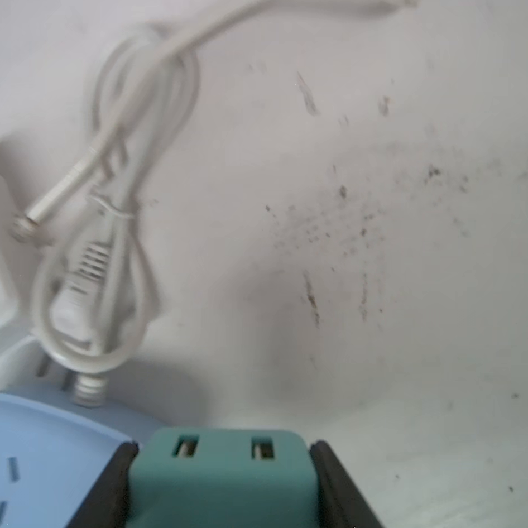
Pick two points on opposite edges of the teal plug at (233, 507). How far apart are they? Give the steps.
Real size ≈ 3.7 cm
Edge pixels: (130, 507), (317, 507)
Size in pixels = 317 − 130 = 187 px
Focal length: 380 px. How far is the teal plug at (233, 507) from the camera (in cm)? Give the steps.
Distance = focal length × real size / size in pixels = 380 × 3.7 / 187 = 7.5 cm
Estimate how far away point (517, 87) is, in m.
0.153
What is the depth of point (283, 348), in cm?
15.3
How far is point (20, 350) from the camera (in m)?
0.175
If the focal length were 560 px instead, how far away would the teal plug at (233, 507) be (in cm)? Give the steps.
Distance = focal length × real size / size in pixels = 560 × 3.7 / 187 = 11.1 cm
